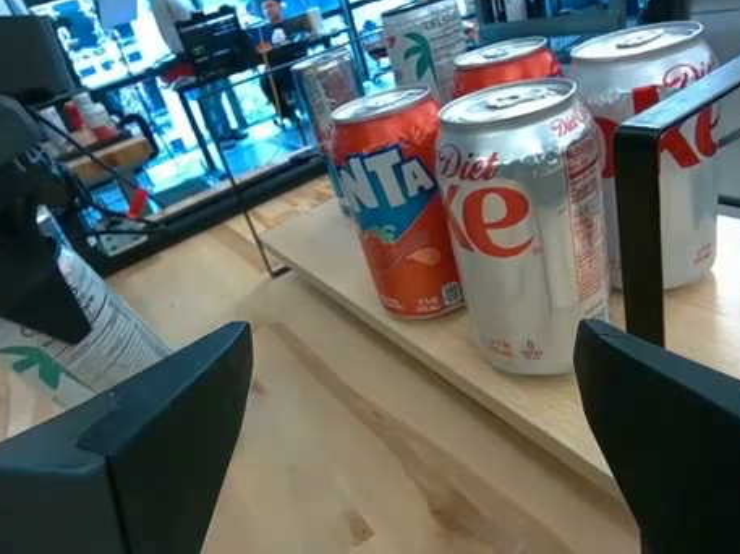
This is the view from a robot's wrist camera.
To set a block down between the Fanta at pixel (x=395, y=198) and the Diet Coke at pixel (x=525, y=214) in the image, which side of the Fanta at pixel (x=395, y=198) should it go on, left or right? right
If an outpainting tool extended the scene outward past the Diet Coke at pixel (x=525, y=214), away from the Fanta at pixel (x=395, y=198), which border would grow, right or left? right
